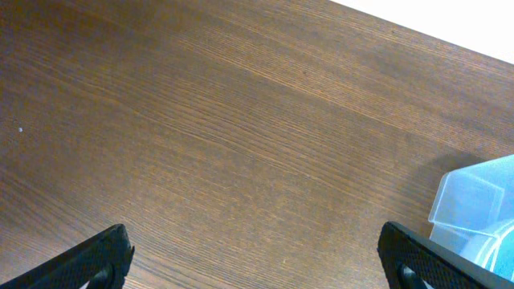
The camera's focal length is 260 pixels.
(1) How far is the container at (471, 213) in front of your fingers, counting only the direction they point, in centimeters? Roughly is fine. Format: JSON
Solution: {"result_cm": 17}
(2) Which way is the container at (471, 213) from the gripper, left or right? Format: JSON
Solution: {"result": "right"}
